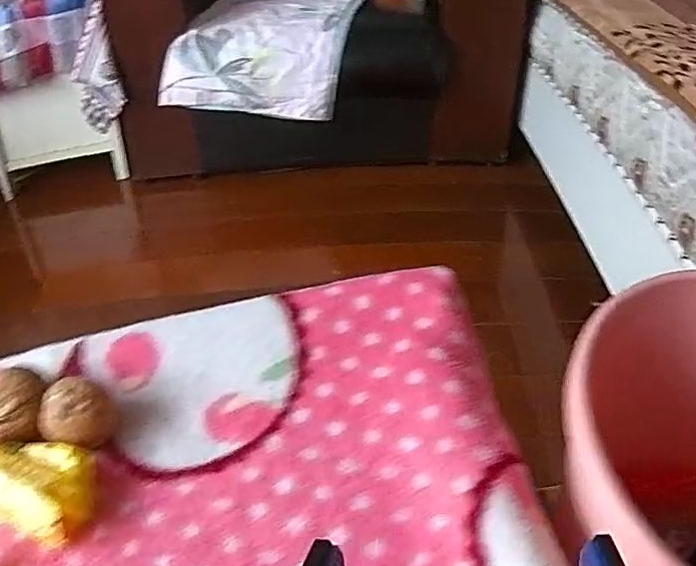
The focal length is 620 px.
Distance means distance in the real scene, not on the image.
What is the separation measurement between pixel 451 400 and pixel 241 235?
1.087m

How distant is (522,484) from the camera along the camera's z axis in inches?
9.30

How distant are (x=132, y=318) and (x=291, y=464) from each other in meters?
0.972

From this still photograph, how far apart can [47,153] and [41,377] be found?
4.721 feet

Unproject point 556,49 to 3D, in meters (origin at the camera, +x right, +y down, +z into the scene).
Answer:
(0.393, -0.488, 1.141)

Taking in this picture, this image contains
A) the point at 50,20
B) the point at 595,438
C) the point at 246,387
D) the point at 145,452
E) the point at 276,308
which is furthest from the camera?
the point at 50,20

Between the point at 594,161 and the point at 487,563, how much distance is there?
3.050 ft

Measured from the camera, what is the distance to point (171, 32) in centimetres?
124.7

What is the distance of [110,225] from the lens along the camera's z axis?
4.587ft

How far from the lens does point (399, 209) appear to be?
134.8 centimetres

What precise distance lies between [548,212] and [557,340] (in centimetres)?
40.2

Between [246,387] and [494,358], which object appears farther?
[494,358]

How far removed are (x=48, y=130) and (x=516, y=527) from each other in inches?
62.17

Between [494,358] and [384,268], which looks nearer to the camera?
[494,358]

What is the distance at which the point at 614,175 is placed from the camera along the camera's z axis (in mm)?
917

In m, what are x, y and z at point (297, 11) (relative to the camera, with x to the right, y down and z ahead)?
(-0.135, -0.622, 1.318)

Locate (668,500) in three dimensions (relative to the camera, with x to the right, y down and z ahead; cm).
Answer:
(21.7, 14.5, 36.1)

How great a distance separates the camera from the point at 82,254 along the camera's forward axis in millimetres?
1323

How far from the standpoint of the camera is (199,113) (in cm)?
137.1

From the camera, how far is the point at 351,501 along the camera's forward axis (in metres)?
0.242

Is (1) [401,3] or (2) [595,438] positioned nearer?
(2) [595,438]

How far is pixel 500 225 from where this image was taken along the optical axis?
1.290 metres

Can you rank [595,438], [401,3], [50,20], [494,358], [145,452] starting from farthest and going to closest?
[401,3], [50,20], [494,358], [145,452], [595,438]
